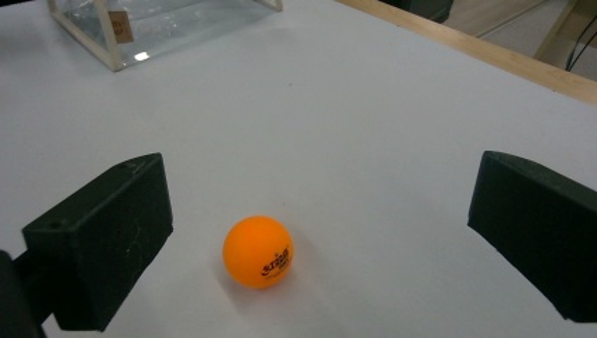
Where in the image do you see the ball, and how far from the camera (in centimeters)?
(258, 251), 16.1 centimeters

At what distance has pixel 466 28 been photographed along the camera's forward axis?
1873 mm

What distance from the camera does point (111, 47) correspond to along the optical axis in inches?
12.67

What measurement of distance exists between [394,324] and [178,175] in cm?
18.2

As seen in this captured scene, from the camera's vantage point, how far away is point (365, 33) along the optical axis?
40.0cm

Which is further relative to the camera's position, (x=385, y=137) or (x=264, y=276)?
(x=385, y=137)

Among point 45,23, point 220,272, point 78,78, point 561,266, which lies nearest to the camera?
point 561,266

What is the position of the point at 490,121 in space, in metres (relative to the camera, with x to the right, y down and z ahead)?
(0.175, -0.043, 0.274)

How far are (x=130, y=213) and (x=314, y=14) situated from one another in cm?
44.1

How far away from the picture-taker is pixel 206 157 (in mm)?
250

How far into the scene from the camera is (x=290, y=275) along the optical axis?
7.32 inches

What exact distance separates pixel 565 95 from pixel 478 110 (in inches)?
4.96

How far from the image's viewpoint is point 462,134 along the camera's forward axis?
10.38 inches

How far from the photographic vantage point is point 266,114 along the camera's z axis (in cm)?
28.7

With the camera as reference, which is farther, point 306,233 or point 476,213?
point 306,233

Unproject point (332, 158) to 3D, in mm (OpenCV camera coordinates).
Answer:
(29, -9, 247)

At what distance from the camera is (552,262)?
0.07 metres

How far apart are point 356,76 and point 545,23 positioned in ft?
7.64
